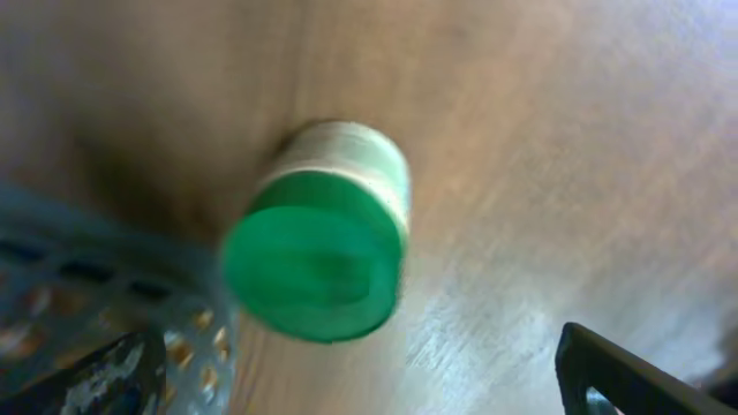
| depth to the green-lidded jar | 12.4 cm. |
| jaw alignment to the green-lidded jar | Left by 1.6 cm / up by 0.8 cm. |
